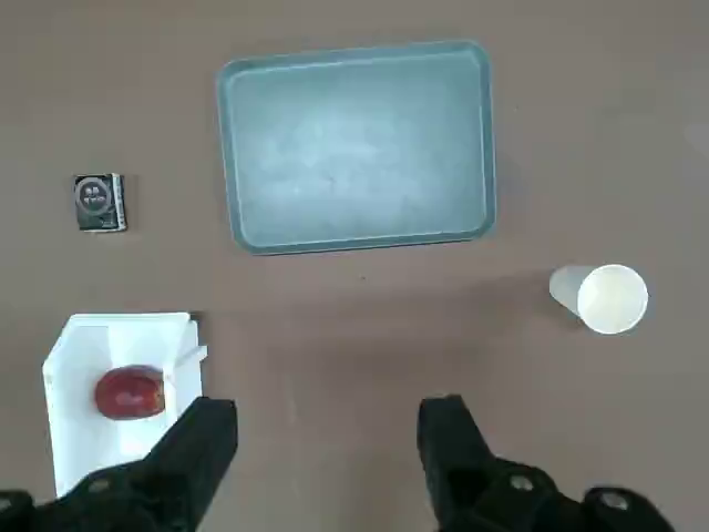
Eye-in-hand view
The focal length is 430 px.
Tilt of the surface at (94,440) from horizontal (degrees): 85
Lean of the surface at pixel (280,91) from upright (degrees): 90
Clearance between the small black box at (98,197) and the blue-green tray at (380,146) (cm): 13.5
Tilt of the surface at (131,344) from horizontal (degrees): 1
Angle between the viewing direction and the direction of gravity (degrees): 7
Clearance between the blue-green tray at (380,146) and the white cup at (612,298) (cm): 9.9
